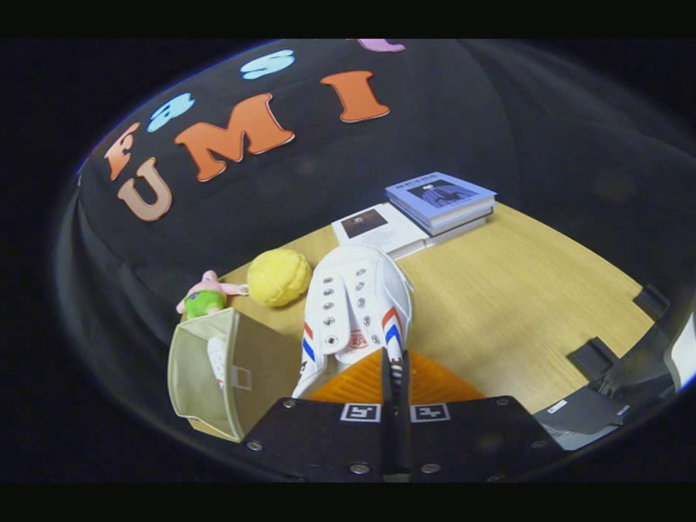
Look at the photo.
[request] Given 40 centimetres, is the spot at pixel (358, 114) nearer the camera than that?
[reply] Nope.
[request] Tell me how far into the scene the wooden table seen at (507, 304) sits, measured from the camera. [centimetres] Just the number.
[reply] 29
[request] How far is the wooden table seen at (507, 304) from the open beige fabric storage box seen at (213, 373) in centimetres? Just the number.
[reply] 55
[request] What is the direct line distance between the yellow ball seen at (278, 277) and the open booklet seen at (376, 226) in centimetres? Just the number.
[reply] 28
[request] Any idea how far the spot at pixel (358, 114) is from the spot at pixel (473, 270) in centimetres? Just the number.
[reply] 68
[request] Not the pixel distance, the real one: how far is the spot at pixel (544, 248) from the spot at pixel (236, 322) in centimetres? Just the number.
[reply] 53
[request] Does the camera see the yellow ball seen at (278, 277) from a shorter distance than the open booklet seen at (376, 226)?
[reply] Yep.
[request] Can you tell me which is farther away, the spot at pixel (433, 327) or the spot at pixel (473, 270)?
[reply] spot at pixel (473, 270)
